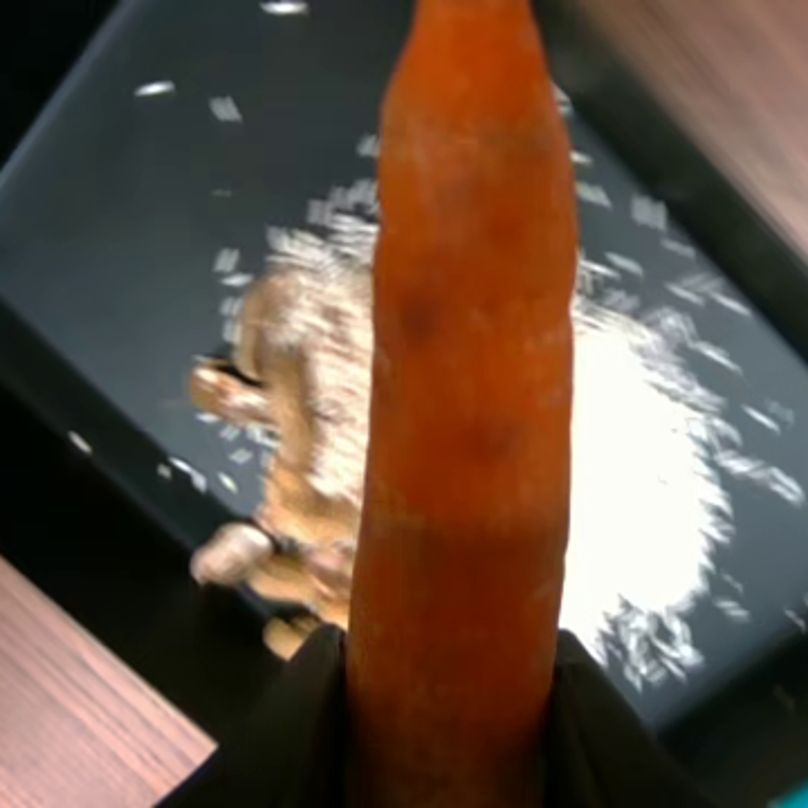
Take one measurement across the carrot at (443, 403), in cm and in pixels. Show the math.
True size: about 2.0 cm
Opposite edges: (373, 399), (568, 411)
Size in pixels = sqrt((568 - 373)^2 + (411 - 399)^2) = 195 px
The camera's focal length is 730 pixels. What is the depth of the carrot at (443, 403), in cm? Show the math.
Distance from the camera = focal length * true size / size in pixels = 730 * 2.0 / 195 = 7.5 cm
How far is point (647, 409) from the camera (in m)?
0.19
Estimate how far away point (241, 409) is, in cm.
20.8
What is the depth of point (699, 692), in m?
0.22
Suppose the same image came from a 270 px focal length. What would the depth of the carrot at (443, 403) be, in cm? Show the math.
Distance from the camera = focal length * true size / size in pixels = 270 * 2.0 / 195 = 2.8 cm
